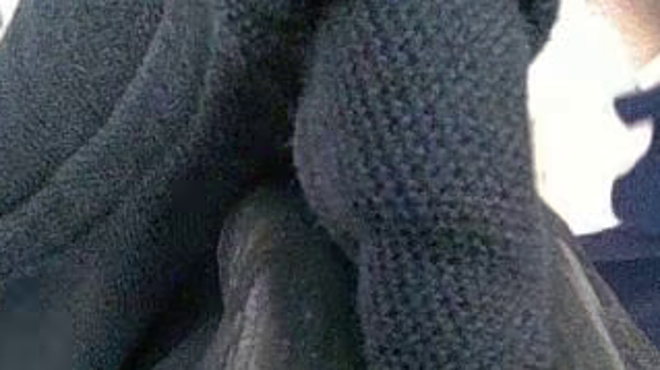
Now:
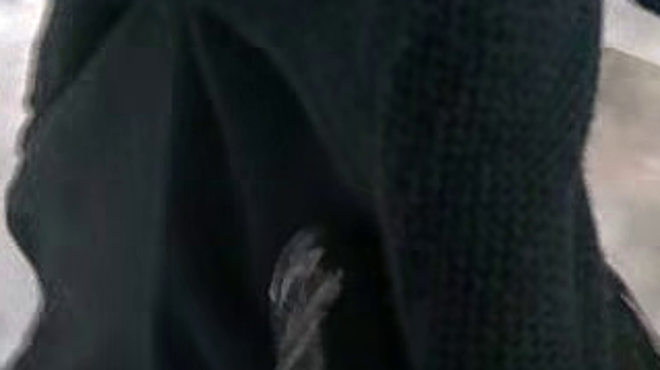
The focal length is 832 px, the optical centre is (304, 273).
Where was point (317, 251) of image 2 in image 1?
on the gripper
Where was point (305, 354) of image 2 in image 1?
on the gripper
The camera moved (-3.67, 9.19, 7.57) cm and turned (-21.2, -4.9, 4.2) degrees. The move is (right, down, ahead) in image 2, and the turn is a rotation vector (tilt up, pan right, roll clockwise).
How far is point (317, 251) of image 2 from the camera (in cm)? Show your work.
In image 1: it moves with the camera, so can't triangulate
Depth ≈ 8.1 cm
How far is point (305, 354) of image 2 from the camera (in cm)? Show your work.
In image 1: it moves with the camera, so can't triangulate
Depth ≈ 6.7 cm
